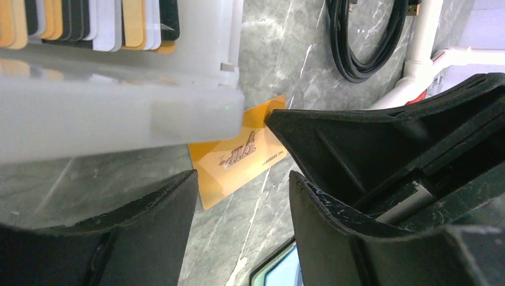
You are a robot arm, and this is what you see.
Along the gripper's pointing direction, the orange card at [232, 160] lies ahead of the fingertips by 20 millimetres.
